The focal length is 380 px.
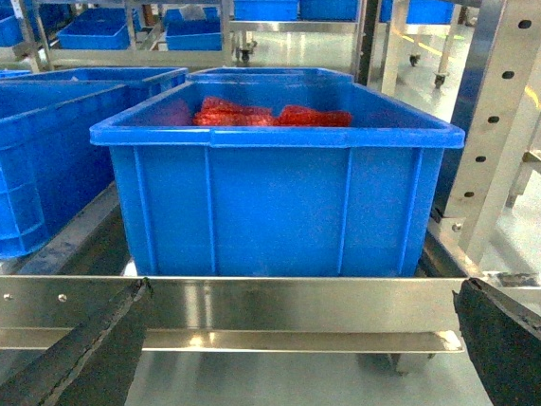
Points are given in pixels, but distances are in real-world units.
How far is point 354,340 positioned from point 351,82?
565 mm

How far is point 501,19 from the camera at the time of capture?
382mm

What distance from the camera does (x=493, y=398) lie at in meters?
0.089

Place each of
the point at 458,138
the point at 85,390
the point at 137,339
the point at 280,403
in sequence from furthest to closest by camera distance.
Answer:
1. the point at 280,403
2. the point at 458,138
3. the point at 137,339
4. the point at 85,390

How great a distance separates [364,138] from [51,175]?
39.1 centimetres

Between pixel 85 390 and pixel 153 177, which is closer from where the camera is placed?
pixel 85 390

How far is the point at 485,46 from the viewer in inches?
15.96

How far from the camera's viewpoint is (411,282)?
346mm

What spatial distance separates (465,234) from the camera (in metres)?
0.504

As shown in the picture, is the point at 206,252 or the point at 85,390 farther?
the point at 206,252

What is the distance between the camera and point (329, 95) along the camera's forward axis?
798 mm

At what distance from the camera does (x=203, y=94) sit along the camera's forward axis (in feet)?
2.572

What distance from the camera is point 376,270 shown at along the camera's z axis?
413mm

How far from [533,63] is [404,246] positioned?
249mm

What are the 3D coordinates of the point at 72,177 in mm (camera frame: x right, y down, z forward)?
(-282, -36, 539)

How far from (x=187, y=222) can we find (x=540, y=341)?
0.332m

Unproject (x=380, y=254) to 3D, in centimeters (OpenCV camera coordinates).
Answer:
(11.5, 5.5, 40.3)

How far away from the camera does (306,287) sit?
0.352 metres

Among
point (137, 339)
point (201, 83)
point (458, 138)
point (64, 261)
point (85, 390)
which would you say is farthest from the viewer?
point (201, 83)

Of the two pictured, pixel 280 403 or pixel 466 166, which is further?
pixel 280 403

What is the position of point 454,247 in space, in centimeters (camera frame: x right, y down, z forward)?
(20.9, 5.0, 43.5)

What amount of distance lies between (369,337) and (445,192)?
22.0 cm
